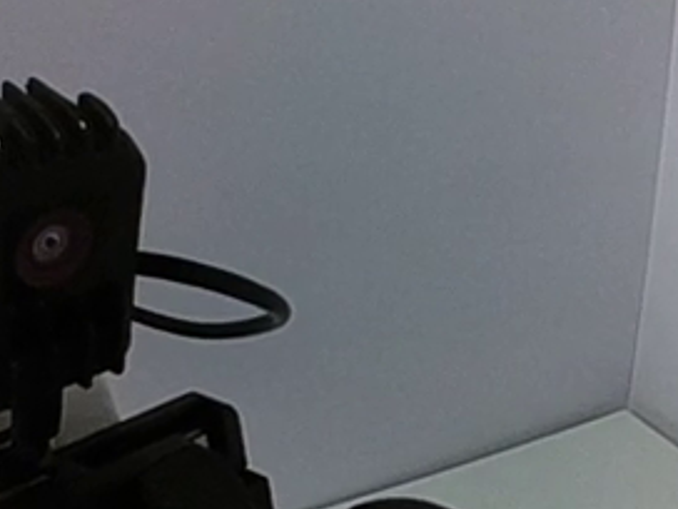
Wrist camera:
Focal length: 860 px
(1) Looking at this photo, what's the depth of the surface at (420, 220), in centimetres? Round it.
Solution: Around 64 centimetres.
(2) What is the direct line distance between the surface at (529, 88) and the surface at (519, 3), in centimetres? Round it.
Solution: Around 7 centimetres, point to point.
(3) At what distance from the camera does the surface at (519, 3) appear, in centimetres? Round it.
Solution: About 61 centimetres.
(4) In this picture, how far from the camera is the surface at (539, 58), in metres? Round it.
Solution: Roughly 0.63 metres.
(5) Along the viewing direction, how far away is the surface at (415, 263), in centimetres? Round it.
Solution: 65 centimetres.
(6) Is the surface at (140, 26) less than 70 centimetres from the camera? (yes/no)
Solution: yes
